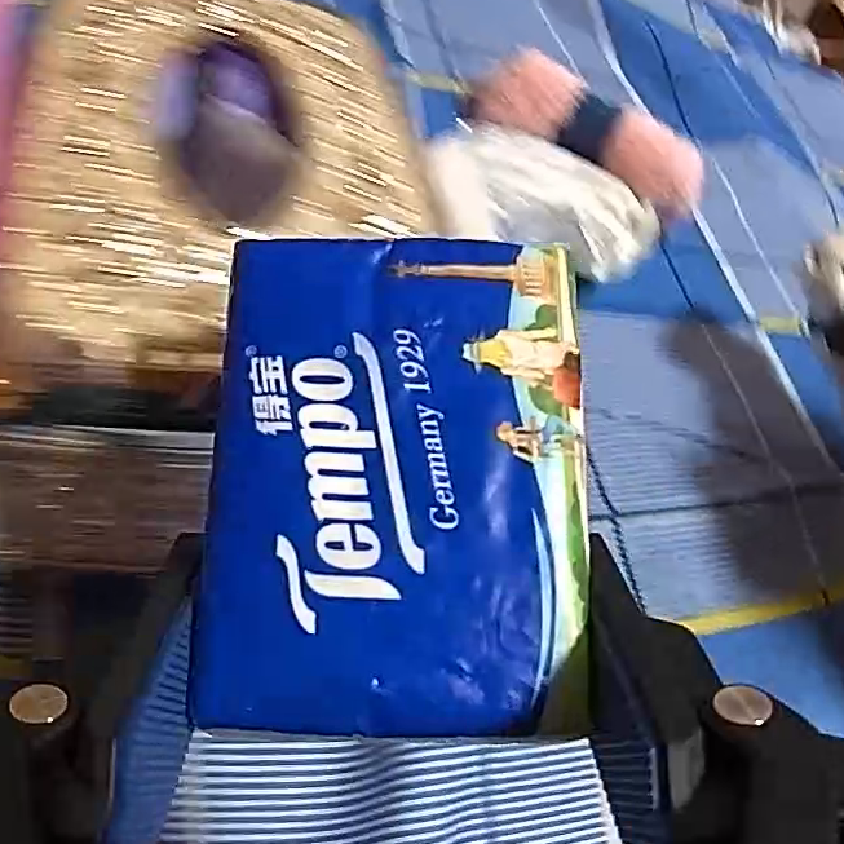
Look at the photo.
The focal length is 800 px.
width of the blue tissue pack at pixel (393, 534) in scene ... 5.1 cm.
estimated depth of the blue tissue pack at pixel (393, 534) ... 10.1 cm.
